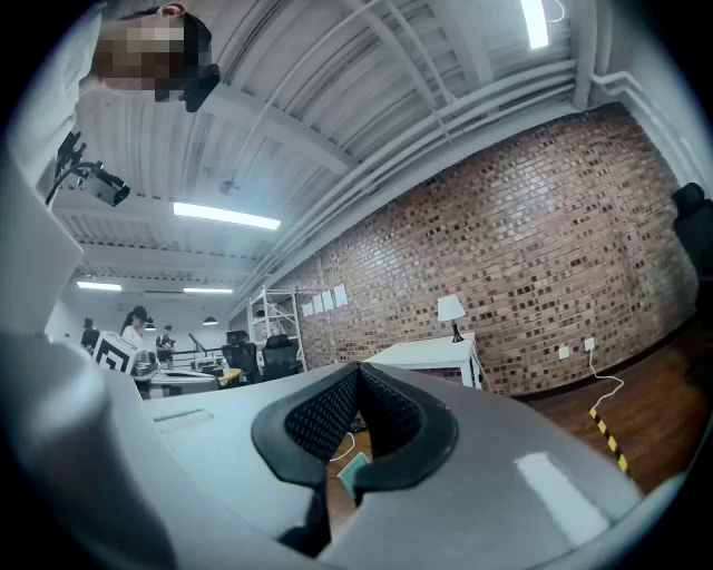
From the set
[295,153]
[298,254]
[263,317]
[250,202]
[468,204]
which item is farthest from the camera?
[298,254]

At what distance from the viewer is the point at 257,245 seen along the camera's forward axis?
315.4 centimetres

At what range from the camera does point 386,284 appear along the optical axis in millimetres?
1917

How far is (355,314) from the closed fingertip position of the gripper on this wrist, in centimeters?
211.1

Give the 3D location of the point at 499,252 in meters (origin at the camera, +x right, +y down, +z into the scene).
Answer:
(1.192, -0.266, 1.199)

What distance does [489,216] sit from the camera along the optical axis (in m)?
1.245

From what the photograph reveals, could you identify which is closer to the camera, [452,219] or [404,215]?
[452,219]

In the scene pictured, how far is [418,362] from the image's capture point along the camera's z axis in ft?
3.321

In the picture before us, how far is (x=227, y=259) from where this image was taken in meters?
3.155

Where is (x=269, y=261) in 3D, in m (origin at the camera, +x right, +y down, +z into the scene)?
(-1.916, -0.449, 3.178)

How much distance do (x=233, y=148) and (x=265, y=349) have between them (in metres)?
2.470

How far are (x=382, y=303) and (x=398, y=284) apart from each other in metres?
0.297

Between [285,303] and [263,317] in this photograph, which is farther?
[285,303]

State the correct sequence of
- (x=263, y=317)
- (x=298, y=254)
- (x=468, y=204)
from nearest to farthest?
(x=468, y=204)
(x=263, y=317)
(x=298, y=254)

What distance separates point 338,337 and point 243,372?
4.565ft

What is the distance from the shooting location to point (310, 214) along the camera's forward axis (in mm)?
2069

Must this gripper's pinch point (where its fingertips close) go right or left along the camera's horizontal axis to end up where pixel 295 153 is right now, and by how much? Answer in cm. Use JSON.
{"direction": "left", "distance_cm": 74.5}

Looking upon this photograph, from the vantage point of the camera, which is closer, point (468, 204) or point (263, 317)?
point (468, 204)

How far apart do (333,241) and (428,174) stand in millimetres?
1599

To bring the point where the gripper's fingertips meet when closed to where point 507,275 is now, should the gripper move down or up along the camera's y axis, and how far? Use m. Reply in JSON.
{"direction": "up", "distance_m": 0.115}

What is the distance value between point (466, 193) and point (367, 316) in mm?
1763

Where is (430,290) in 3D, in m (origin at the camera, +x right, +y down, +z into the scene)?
(0.682, 0.072, 1.593)

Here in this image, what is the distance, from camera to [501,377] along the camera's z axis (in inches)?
43.26

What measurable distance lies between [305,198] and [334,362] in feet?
8.304

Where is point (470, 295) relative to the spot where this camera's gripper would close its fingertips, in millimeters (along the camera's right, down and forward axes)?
(984, 62, 1243)

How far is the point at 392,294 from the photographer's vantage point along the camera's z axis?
73.25 inches

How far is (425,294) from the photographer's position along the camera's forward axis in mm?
1628
